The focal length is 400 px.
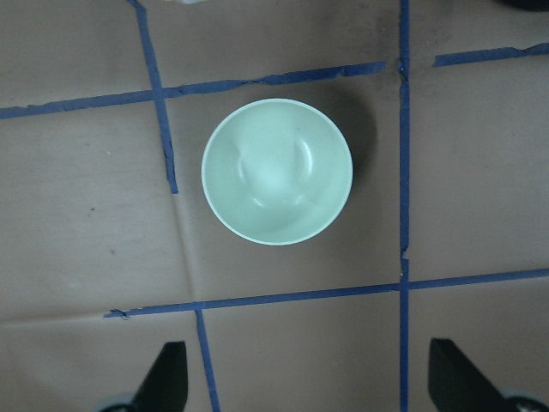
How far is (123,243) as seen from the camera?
435 mm

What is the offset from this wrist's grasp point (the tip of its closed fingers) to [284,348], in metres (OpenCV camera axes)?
(-0.002, 0.112, 0.316)

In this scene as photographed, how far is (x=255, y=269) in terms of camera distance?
1.454ft

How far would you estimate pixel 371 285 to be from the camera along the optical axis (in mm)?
448

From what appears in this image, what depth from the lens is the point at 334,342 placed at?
0.472 meters

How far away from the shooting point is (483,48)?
14.46 inches

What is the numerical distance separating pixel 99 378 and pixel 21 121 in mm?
315

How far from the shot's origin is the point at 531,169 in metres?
0.403

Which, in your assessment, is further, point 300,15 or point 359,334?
point 359,334

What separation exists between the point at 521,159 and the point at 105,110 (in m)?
0.416

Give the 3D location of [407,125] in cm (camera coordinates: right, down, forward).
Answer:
(12.8, -7.9, 39.1)

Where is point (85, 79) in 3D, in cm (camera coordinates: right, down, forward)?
(-18.2, -12.1, 38.0)

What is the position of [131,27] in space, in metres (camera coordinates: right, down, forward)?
(-0.133, -0.164, 0.366)

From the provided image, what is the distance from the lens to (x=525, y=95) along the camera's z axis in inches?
14.96

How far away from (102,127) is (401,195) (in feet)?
1.017

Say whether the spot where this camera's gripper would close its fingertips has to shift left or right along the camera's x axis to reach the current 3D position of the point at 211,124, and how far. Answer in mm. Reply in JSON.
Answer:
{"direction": "left", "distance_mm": 76}

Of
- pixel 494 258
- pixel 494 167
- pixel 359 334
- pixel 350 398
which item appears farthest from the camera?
pixel 350 398

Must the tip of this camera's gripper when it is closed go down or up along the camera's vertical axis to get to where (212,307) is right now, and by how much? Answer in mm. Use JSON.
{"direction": "down", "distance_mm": 59}

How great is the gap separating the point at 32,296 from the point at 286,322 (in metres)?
0.294

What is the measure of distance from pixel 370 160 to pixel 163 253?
0.242m

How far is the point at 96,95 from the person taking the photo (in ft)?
1.264

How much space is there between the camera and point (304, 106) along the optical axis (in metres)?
0.334

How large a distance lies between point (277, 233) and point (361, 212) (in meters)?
0.097

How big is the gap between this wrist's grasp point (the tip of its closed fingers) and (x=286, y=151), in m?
0.261

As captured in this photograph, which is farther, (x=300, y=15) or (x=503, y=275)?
(x=503, y=275)

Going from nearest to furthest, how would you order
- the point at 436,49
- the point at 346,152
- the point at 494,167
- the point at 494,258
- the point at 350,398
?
the point at 346,152 → the point at 436,49 → the point at 494,167 → the point at 494,258 → the point at 350,398

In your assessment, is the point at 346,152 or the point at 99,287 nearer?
the point at 346,152
